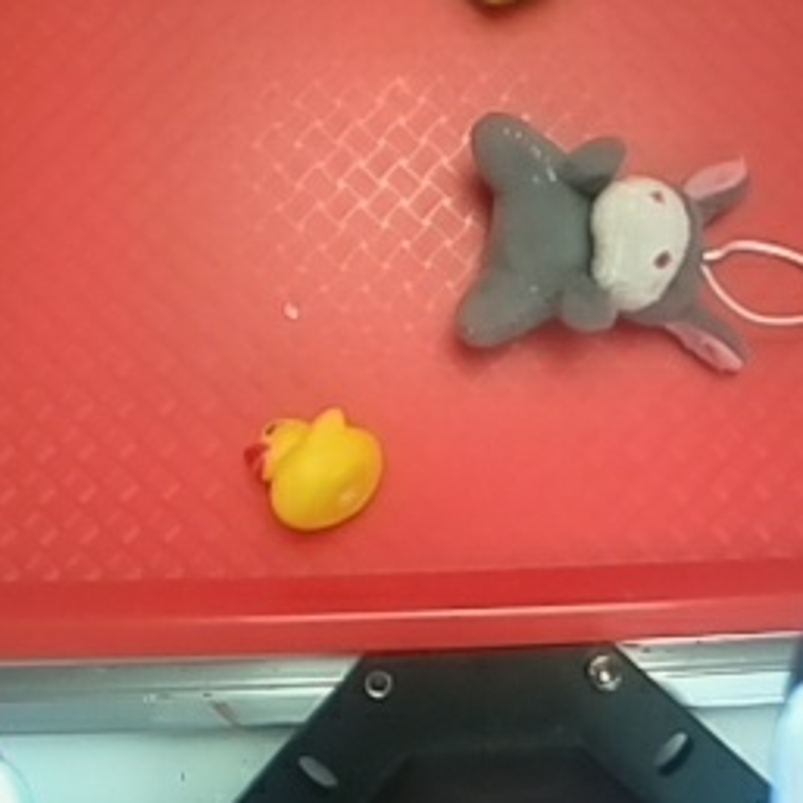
**Between the yellow rubber duck and the gray animal, which would max() with key set to pixel x return, the gray animal or the yellow rubber duck?
a: the gray animal
b: the yellow rubber duck**
a

**In the horizontal range covered by the gray animal and the yellow rubber duck, is the yellow rubber duck at the left or right end?
a: right
b: left**
b

